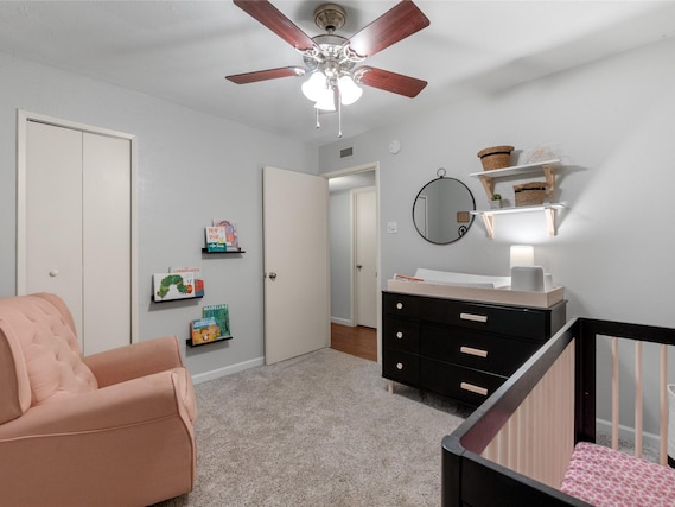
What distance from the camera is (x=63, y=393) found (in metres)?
1.45

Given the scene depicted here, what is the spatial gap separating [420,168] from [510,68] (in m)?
1.00

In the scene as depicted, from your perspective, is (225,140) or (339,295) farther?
(339,295)

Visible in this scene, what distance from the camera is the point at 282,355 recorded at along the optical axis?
344 centimetres

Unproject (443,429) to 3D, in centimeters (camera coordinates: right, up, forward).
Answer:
(67, -112, 212)

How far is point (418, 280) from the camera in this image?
8.42 ft

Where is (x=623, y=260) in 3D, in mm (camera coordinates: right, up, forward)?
(1733, -43, 1993)

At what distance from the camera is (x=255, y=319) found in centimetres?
331

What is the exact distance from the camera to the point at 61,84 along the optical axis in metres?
2.27

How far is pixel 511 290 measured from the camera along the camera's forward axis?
2039 mm

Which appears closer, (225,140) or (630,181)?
(630,181)

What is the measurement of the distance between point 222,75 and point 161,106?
0.74m

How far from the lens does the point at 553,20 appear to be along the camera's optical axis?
5.64ft

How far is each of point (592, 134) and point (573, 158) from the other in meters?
0.16

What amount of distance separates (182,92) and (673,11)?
9.87 ft

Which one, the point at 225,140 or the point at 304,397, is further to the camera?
the point at 225,140

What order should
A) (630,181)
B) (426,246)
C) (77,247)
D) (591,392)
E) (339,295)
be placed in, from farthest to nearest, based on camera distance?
(339,295) → (426,246) → (77,247) → (630,181) → (591,392)

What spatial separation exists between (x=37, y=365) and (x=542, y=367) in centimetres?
188

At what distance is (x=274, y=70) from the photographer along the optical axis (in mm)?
1710

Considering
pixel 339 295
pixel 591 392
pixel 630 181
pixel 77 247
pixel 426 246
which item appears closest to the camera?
pixel 591 392

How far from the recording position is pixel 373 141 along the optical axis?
3.34 meters

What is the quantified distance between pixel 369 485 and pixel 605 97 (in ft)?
8.59

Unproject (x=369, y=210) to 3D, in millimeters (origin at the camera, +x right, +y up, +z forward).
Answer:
(473, 626, 4902)
